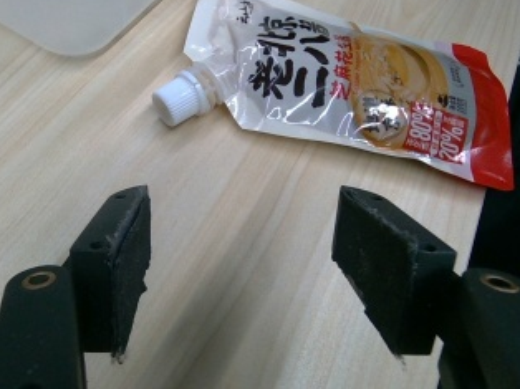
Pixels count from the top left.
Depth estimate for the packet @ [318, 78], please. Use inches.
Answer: 6.5 inches.
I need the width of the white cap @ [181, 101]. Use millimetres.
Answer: 21 millimetres.
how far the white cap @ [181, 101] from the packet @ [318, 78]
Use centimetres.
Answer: 6.4 centimetres.
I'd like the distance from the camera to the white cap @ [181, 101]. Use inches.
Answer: 6.1 inches.
